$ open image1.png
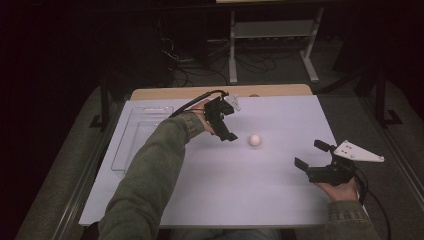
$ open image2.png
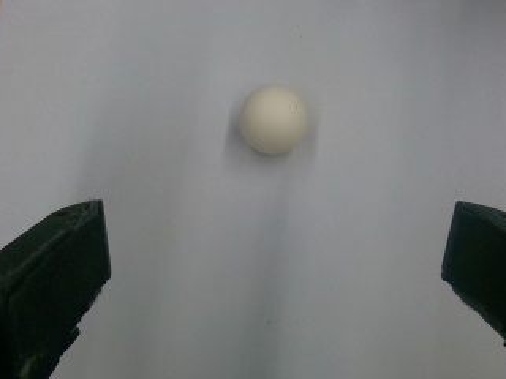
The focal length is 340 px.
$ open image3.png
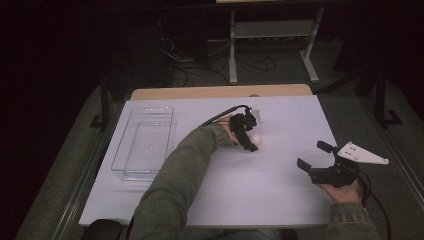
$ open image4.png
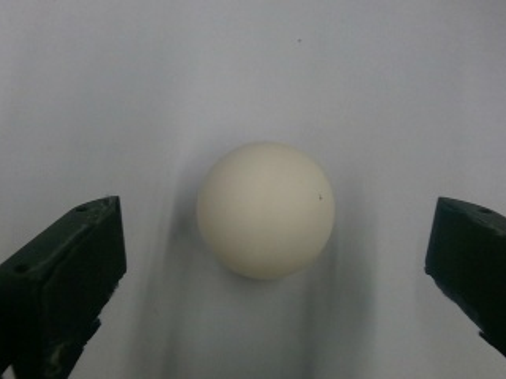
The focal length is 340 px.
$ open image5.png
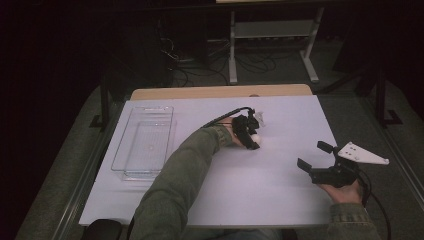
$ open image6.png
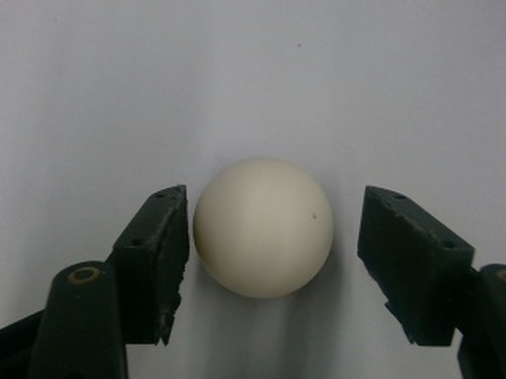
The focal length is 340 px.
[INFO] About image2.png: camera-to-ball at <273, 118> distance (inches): 7.4
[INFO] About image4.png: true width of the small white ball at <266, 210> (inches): 1.5
